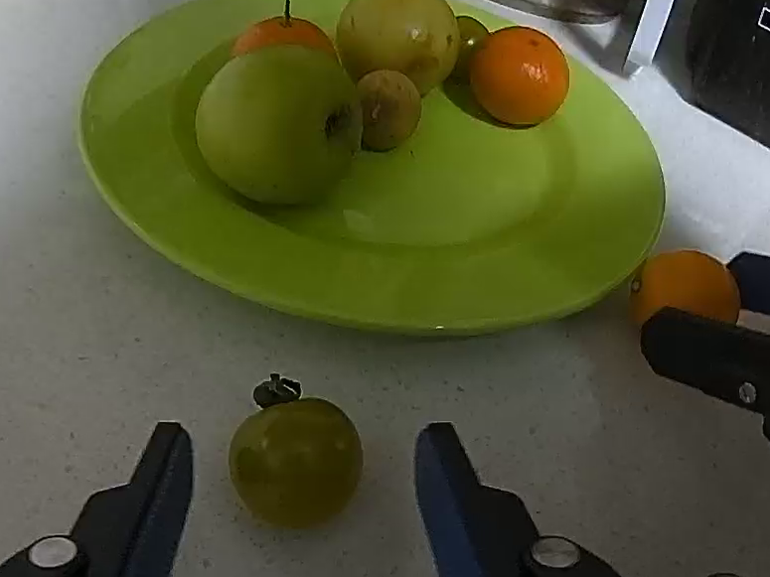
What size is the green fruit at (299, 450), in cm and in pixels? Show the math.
True size ≈ 2.9 cm
Edges: (266, 522), (324, 400)
Apparent size = √((324 − 266)² + (522 − 400)²) = 135 px
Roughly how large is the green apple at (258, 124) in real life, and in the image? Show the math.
True size ≈ 4.9 cm
Edges: (195, 124), (361, 124)
Apparent size = 361 − 195 = 166 px
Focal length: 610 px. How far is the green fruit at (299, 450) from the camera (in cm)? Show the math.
Distance from the camera = focal length × true size / apparent size = 610 × 2.9 / 135 = 13.1 cm
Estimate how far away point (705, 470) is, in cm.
14.3
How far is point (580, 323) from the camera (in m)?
0.18
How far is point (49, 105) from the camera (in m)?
0.24
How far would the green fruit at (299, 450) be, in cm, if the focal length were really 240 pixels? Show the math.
Distance from the camera = focal length × true size / apparent size = 240 × 2.9 / 135 = 5.2 cm
